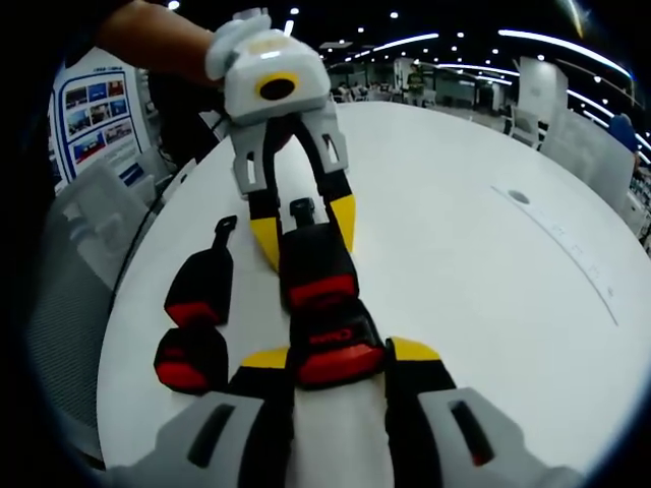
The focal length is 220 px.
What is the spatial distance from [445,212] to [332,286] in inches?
6.55

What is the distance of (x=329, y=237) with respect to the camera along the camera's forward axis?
15.9 centimetres

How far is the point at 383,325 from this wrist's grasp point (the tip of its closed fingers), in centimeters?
3.2

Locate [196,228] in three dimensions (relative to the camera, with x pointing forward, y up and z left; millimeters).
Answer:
(252, 27, 187)

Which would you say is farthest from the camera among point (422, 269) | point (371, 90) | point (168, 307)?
point (371, 90)

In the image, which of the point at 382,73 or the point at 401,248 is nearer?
the point at 401,248

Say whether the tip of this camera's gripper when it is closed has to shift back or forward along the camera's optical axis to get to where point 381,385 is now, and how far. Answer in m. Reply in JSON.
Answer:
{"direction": "back", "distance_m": 0.022}

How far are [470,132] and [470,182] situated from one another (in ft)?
1.595

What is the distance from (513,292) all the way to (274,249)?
20.4cm

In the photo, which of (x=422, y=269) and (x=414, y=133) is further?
(x=414, y=133)

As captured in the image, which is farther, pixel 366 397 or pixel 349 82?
pixel 349 82

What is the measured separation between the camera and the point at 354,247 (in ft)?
0.626

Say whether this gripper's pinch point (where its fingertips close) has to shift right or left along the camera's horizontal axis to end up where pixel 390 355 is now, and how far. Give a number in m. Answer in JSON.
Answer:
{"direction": "right", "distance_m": 0.023}

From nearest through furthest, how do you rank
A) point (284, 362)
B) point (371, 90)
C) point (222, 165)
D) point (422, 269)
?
point (284, 362) < point (422, 269) < point (222, 165) < point (371, 90)

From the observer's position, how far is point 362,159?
35.7 cm

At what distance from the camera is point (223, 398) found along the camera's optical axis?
52 mm

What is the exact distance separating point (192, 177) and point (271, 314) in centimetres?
49.8

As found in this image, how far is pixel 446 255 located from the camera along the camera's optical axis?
17.0cm

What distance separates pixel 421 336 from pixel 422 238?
9.9 cm

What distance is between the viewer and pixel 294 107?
12.7 centimetres

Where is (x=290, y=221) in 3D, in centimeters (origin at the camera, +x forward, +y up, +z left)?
(23.3, 3.0, 4.7)

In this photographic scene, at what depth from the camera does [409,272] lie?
0.163 metres

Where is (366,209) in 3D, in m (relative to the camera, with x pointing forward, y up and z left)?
(0.233, 0.042, -0.038)

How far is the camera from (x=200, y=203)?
12.23 inches

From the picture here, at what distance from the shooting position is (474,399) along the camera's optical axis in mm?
45

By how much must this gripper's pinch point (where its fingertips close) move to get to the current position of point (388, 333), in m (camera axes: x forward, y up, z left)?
(0.002, 0.006, -0.032)
